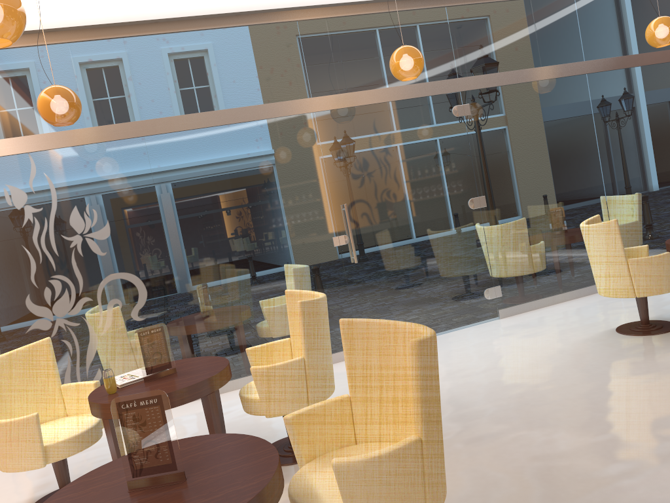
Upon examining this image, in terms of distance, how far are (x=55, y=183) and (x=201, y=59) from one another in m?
1.74

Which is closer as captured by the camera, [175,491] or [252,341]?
[175,491]

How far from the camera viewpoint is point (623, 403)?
3.60 m

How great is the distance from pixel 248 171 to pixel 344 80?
1349mm

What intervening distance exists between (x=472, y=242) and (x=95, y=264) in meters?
3.78

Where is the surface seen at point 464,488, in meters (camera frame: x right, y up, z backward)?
(0.66, -1.20, -2.96)

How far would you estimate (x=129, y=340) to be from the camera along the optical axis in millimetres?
5295

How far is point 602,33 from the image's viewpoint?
6.70 meters

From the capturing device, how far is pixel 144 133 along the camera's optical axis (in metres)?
5.30

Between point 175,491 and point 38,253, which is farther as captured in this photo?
point 38,253

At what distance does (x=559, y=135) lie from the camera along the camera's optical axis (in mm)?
6555

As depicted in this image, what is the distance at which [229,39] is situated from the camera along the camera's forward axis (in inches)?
217

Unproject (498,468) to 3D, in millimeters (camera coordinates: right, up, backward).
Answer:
(870, -1156, -3092)

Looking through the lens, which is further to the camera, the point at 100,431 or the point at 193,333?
the point at 193,333

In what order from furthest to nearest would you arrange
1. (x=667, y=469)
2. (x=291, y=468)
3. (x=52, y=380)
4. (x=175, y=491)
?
1. (x=52, y=380)
2. (x=291, y=468)
3. (x=667, y=469)
4. (x=175, y=491)

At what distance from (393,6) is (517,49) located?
1504 mm

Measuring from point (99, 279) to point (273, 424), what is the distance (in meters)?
2.12

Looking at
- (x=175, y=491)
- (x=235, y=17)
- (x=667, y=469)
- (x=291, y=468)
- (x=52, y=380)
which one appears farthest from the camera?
(x=235, y=17)

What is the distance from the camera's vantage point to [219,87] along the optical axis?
18.0ft

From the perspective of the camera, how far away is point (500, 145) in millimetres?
6347

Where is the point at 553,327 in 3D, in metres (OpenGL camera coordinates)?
(2.12, -0.74, -5.64)

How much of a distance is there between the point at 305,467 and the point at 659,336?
142 inches

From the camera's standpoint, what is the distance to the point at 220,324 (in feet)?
18.1
